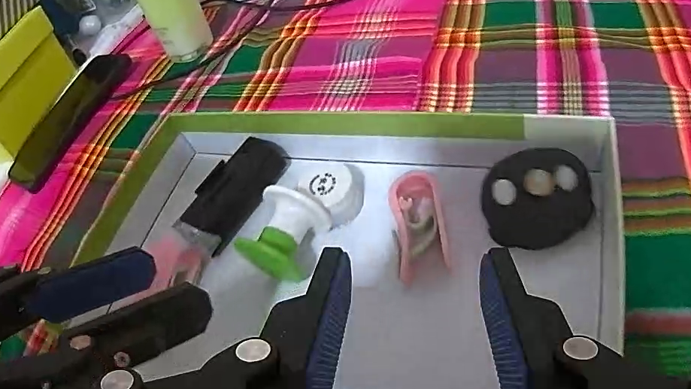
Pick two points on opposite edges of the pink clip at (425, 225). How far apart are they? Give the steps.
Physical span ≈ 2.0 cm
Edges: (396, 229), (444, 223)
Span in the image = √((444 − 396)² + (229 − 223)²) = 48 px
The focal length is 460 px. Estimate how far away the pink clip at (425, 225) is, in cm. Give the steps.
Depth = focal length × physical span ÷ span in the image = 460 × 2.0 ÷ 48 = 19.2 cm
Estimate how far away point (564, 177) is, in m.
0.176
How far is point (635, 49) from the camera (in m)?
0.256
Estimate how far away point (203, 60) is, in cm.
35.2
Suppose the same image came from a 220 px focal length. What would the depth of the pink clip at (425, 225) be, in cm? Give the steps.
Depth = focal length × physical span ÷ span in the image = 220 × 2.0 ÷ 48 = 9.2 cm
